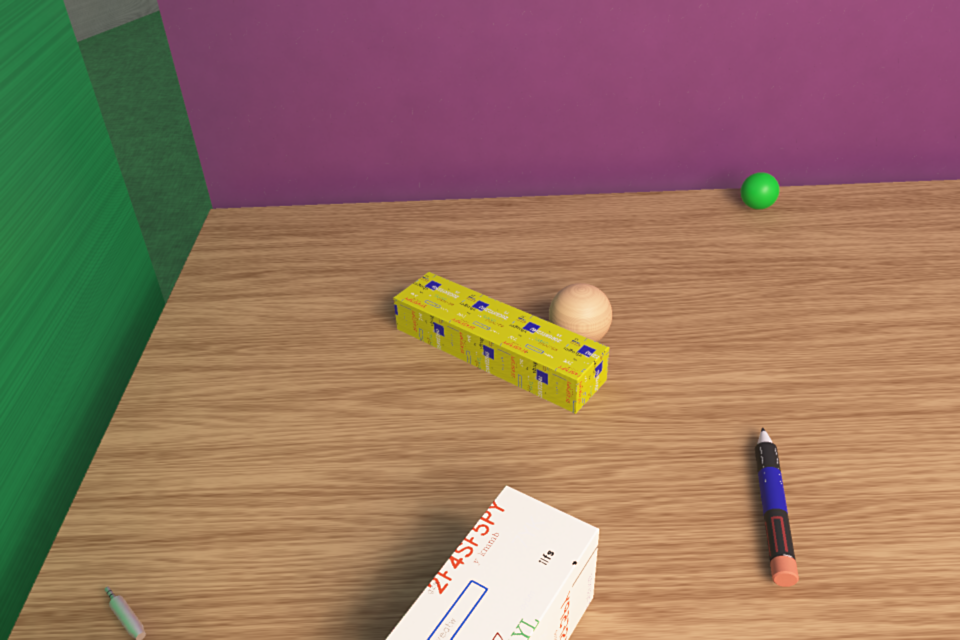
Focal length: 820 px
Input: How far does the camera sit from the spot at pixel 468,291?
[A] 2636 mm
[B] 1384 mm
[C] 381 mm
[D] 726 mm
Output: D
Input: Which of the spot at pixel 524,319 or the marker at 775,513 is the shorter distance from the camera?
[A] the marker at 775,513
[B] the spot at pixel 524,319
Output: A
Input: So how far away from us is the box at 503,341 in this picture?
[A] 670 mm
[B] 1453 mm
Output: A
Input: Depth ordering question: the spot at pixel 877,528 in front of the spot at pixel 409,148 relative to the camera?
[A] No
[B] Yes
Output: B
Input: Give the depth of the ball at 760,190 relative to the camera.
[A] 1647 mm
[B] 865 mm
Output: B
